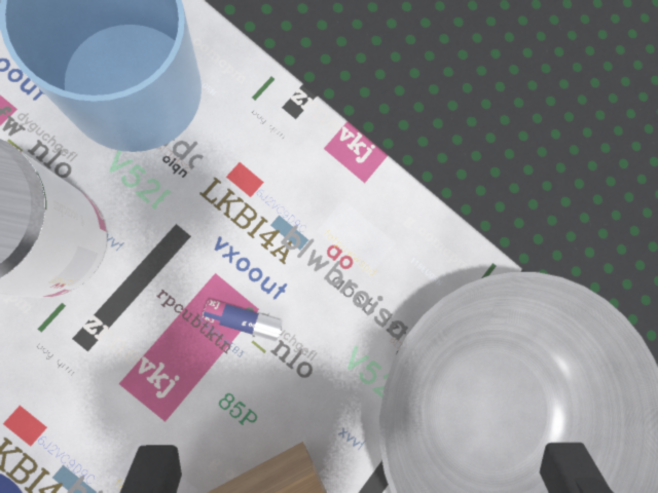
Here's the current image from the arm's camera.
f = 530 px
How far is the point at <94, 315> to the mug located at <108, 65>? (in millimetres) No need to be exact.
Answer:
approx. 167 millimeters
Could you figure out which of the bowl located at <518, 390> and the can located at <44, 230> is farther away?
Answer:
the bowl
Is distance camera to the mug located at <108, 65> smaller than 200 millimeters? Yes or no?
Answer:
no
